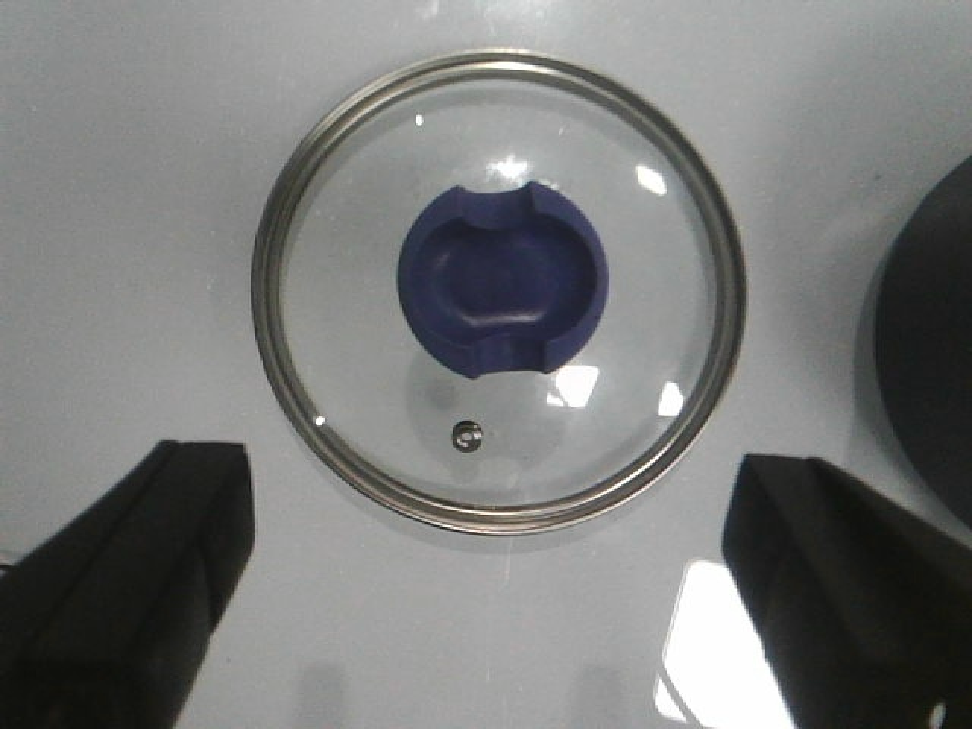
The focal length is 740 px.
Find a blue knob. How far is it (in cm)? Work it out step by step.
Pixel: (501, 269)
Endpoints: (398, 286), (606, 273)
Span in pixels = sqrt((606 - 398)**2 + (286 - 273)**2) = 208 px
Real span ~ 6.0 cm
Depth = focal length * real span / span in pixels = 740 * 6.0 / 208 = 21.3 cm
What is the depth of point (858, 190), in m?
0.272
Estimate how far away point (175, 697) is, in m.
0.076
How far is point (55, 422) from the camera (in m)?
0.268
